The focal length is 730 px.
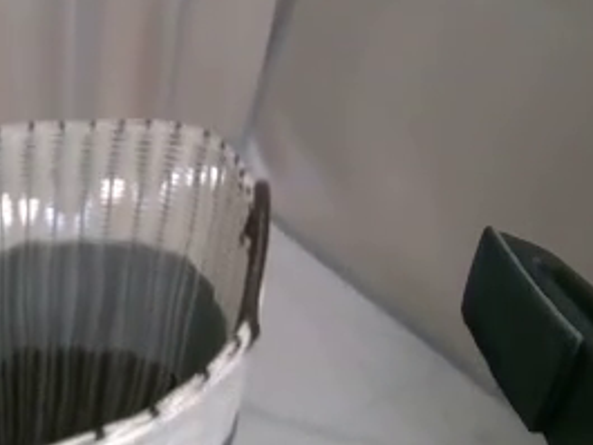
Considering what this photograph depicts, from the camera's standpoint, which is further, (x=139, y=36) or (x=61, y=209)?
(x=139, y=36)

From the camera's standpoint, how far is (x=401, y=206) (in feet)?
4.279

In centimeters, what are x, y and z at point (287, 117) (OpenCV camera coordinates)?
(-2.3, -20.6, 146.2)

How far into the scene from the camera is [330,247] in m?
1.442

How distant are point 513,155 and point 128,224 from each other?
0.618 meters

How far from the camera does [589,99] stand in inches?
41.92

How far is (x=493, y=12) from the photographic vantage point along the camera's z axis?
113.8 cm

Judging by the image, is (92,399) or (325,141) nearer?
(92,399)

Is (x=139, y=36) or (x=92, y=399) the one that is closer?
(x=92, y=399)

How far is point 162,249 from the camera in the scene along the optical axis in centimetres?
82.8

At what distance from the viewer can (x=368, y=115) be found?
1.325 metres

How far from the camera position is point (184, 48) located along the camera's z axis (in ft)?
4.591

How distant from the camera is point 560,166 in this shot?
1107 mm

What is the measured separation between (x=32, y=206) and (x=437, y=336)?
79.2cm

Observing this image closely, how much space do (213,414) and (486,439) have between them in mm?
764

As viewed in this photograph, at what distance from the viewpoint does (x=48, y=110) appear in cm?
125.0

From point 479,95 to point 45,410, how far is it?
78.9cm

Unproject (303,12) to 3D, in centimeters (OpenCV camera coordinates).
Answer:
(0.6, -38.8, 138.9)

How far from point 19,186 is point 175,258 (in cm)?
20.6

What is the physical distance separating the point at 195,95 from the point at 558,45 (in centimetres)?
68.7

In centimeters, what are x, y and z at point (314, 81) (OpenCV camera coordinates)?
(2.8, -26.2, 140.0)
